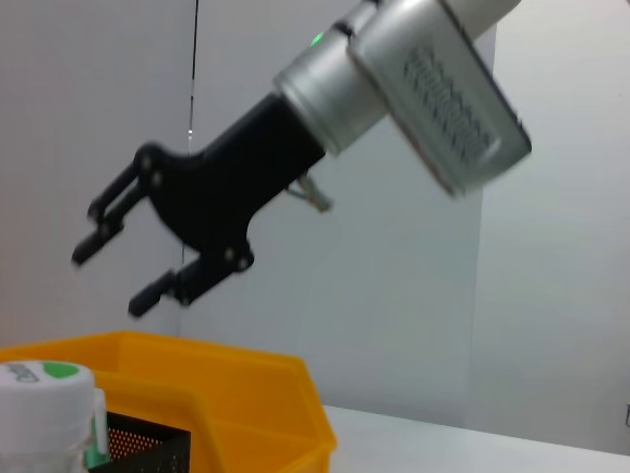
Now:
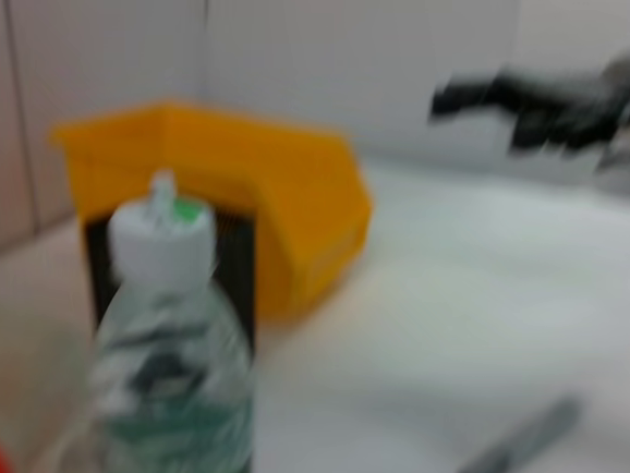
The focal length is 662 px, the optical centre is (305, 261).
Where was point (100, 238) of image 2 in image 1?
hidden
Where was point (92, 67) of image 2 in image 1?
[54, 305]
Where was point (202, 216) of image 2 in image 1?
[82, 374]
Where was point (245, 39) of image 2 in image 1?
[217, 291]
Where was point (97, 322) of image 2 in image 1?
out of view
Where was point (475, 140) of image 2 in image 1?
[447, 387]
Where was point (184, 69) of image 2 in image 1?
[154, 316]
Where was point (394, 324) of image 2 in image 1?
out of view
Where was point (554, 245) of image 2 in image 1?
out of view
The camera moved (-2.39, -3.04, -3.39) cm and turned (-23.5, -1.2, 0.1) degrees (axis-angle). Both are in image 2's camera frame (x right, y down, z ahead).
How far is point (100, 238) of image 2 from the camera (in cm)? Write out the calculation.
Match in image 1: hidden, so can't triangulate
Depth by eye ≈ 36.6 cm
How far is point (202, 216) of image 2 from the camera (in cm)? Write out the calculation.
Match in image 1: (82, 374)
Lens distortion: small
With the camera's turn undone = (82, 374) rotated by (23.5, 1.2, -0.1) degrees = (94, 99)
Parallax in y = 99 − 216 = -117 px
Pixels from centre = 99 − 261 = -162 px
Depth = (focal length × move down − pixels from centre × move ahead) ÷ parallax = (662 × (-3.04) − (-162) × (-3.39)) ÷ (-117) = (-2012.48 − 549.18) ÷ (-117) = -2561.66 ÷ (-117) = 21.9 cm
